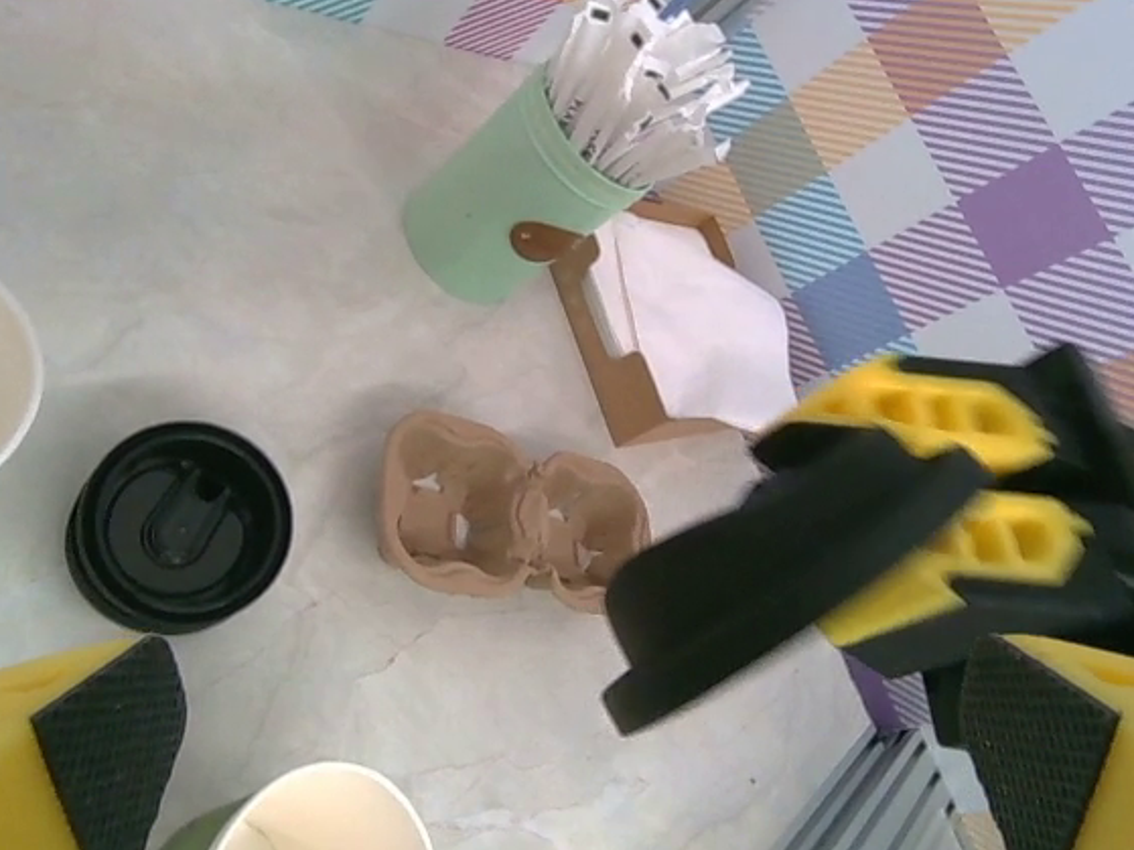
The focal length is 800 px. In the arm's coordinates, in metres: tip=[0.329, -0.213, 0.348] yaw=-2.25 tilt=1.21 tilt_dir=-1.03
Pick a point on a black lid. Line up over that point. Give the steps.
Black lid: pixel (179, 522)
Where the gripper would land: left of the picture
Gap right in the picture ≈ 0.026 m
Gap up in the picture ≈ 0.130 m
Picture right, in the arm's axes = (cos(yaw), sin(yaw)) = (cos(-2.25), sin(-2.25)) = (-0.628, -0.778)
Picture up, in the arm's axes = (-sin(yaw), cos(yaw)) = (0.778, -0.628)
Move = gap right × picture right + gap up × picture up = 0.026 × (-0.628, -0.778) + 0.130 × (0.778, -0.628) = (0.085, -0.102) m
Target = tip + move = (0.329, -0.213) + (0.085, -0.102) = (0.414, -0.315) m
Distance to move = √(0.085² + (-0.102)²) = 0.133 m
Lined up before the move (within 0.02 m)? 0.133 ≥ 0.02, so no
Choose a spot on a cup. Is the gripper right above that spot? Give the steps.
Cup: pixel (333, 810)
Where the gripper would land: left of the picture
Gap right in the picture ≈ 0.103 m
Gap up in the picture ≈ 0.017 m
Picture right, in the arm's axes = (cos(yaw), sin(yaw)) = (cos(-2.25), sin(-2.25)) = (-0.628, -0.778)
Picture up, in the arm's axes = (-sin(yaw), cos(yaw)) = (0.778, -0.628)
Move = gap right × picture right + gap up × picture up = 0.103 × (-0.628, -0.778) + 0.017 × (0.778, -0.628) = (-0.051, -0.091) m
Target = tip + move = (0.329, -0.213) + (-0.051, -0.091) = (0.278, -0.304) m
Distance to move = √((-0.051)² + (-0.091)²) = 0.104 m
Lined up (within 0.02 m)? 0.104 ≥ 0.02, so no
